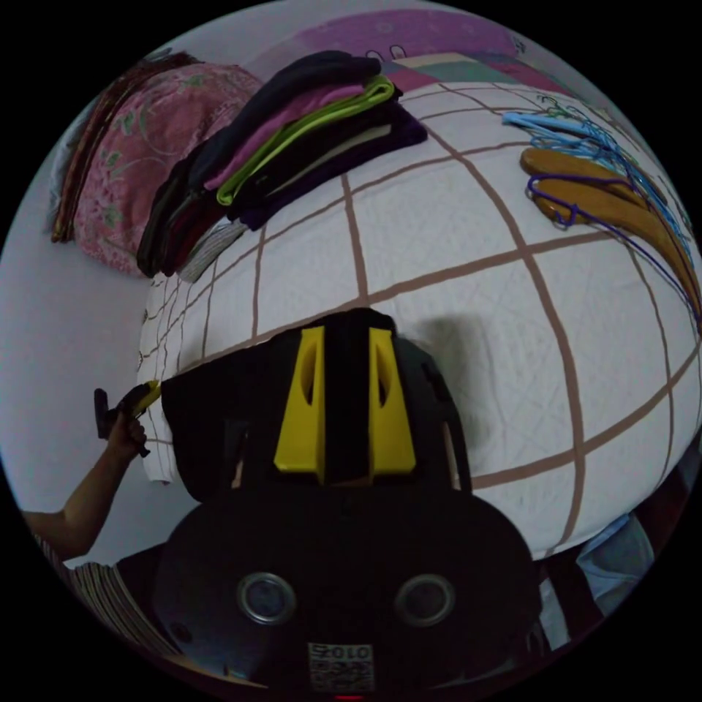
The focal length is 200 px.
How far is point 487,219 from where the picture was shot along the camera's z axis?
5.47 inches

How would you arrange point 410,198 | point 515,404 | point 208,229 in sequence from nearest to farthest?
1. point 515,404
2. point 410,198
3. point 208,229

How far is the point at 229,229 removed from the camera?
306 mm

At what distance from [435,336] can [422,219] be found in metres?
0.121

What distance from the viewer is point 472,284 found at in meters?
0.143

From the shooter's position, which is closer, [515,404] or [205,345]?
[515,404]

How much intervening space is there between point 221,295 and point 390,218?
1.038 feet

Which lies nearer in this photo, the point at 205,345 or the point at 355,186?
the point at 355,186

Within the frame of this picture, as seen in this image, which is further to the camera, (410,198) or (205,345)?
(205,345)

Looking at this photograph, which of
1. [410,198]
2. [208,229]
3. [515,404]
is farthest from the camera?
[208,229]

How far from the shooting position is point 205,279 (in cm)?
38.0

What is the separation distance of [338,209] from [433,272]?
6.30 inches

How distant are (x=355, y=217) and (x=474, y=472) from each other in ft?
0.915

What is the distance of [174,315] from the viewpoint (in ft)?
1.535

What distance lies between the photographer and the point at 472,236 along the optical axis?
14.5 cm

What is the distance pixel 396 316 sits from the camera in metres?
0.169

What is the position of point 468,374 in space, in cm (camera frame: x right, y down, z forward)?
(8.5, 1.1, 13.7)

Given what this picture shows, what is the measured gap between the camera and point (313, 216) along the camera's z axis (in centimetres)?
24.1

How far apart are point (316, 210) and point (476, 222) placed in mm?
211

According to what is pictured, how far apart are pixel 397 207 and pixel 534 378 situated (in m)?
0.209

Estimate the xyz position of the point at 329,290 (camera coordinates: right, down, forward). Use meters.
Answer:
(-0.025, -0.071, 0.206)

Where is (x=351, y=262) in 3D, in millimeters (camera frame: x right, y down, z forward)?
(-2, -101, 199)

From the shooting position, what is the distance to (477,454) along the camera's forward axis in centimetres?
12.4
